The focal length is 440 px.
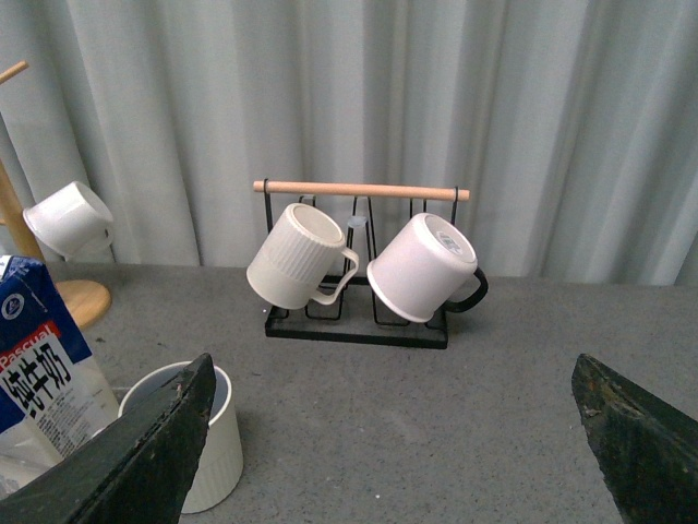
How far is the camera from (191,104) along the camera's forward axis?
57.7cm

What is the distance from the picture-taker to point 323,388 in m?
0.470

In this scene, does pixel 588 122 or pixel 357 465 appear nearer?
pixel 357 465

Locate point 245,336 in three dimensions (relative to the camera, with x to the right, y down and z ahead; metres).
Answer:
(-0.130, 0.087, 0.543)

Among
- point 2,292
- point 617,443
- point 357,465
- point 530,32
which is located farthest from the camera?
point 530,32

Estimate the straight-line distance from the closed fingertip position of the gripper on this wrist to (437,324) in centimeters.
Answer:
46.3

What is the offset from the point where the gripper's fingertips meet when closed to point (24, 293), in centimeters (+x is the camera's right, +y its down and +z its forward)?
(-20.2, -0.7, 15.7)

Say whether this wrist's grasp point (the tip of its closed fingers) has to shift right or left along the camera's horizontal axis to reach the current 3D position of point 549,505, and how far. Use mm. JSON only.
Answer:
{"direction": "right", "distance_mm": 157}

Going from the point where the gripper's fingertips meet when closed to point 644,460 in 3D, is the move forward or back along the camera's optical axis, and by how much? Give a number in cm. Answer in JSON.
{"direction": "back", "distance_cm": 2.3}

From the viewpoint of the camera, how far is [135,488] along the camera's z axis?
0.231 ft

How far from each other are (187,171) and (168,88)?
11.6cm

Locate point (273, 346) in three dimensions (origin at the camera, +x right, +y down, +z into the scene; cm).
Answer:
(-9.3, 9.6, 52.8)

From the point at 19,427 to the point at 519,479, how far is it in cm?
37.9

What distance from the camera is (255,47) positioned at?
0.524 m

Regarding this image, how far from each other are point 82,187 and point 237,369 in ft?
0.986

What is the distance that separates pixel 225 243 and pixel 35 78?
31.9cm

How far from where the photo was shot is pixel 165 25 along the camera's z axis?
0.530m

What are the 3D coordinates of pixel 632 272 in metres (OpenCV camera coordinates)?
(0.448, 0.008, 0.684)

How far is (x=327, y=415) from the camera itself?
438 millimetres

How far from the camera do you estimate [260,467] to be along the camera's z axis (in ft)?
1.266

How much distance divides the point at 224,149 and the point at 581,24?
1.537 feet

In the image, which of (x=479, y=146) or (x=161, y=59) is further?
(x=479, y=146)

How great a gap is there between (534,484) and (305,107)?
50.8cm

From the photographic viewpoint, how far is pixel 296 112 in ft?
1.921

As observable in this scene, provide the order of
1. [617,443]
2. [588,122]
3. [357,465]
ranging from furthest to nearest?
1. [588,122]
2. [357,465]
3. [617,443]

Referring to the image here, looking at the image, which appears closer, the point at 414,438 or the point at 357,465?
the point at 357,465

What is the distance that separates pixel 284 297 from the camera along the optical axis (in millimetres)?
485
